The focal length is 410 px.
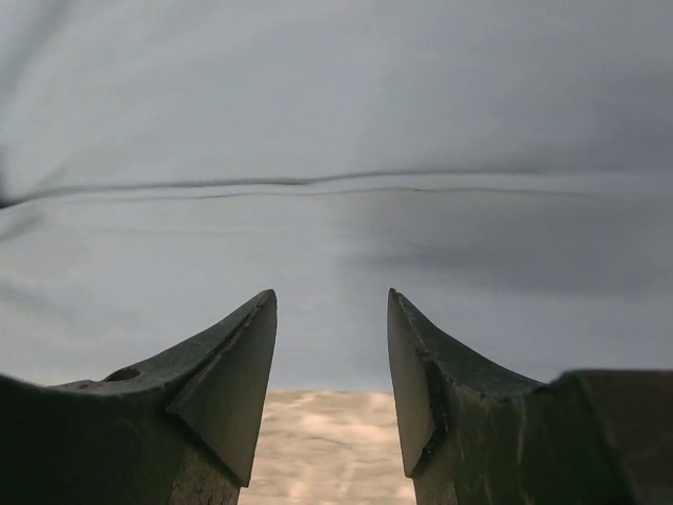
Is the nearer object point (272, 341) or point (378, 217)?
point (272, 341)

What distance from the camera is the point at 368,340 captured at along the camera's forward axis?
0.686 ft

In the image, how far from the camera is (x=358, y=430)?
0.752 feet

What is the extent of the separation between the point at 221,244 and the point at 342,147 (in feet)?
0.256

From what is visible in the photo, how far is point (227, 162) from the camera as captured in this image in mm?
191

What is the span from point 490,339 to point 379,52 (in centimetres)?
13.8

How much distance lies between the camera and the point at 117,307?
0.231m

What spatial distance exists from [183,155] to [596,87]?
0.177m

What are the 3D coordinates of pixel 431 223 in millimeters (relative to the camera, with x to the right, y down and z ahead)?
(38, -12, 184)

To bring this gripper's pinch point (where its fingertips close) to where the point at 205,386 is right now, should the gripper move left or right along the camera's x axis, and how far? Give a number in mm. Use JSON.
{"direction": "left", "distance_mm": 21}

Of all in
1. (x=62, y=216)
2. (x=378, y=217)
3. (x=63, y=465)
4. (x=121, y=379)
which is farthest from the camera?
(x=62, y=216)

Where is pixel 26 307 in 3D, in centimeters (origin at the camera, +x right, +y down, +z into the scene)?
(-18.9, 3.4, 24.3)

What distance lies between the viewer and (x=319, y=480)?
0.809 feet

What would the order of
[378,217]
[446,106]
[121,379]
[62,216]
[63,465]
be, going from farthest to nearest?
1. [62,216]
2. [378,217]
3. [446,106]
4. [121,379]
5. [63,465]

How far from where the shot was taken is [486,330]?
196mm

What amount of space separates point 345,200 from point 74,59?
0.463ft

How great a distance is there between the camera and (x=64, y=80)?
19.2 cm

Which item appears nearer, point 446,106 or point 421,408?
point 421,408

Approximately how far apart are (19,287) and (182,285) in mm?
106

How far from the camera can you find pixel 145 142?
19.5 cm

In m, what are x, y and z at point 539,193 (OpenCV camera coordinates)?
(0.081, -0.024, 0.171)

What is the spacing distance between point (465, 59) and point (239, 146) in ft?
0.337

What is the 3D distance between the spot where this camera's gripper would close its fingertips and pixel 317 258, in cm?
5.3

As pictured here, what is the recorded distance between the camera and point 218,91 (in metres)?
0.181

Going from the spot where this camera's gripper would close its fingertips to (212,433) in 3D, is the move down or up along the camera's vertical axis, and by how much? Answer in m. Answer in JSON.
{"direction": "down", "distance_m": 0.018}

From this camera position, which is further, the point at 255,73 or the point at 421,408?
the point at 255,73

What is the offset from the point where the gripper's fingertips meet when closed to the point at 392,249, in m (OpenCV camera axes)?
(0.027, -0.019, 0.042)
